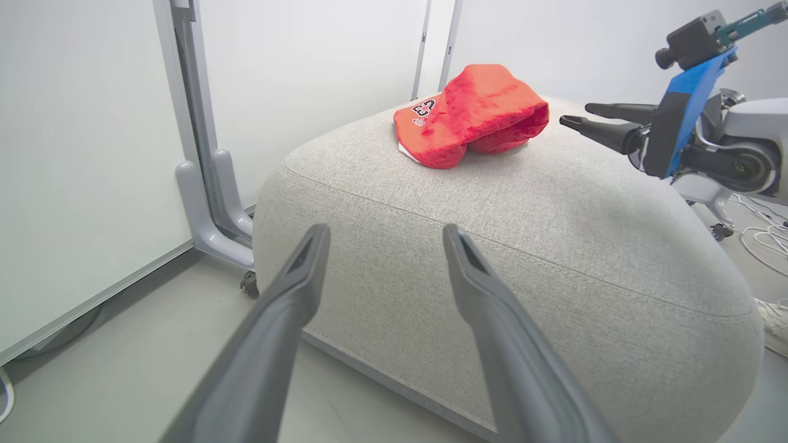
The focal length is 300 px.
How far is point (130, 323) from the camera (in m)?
0.508
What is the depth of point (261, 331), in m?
0.069
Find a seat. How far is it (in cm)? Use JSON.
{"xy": [554, 245], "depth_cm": 26.4}
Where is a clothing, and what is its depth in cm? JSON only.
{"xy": [480, 104], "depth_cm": 31.5}
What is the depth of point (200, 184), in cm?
58.0
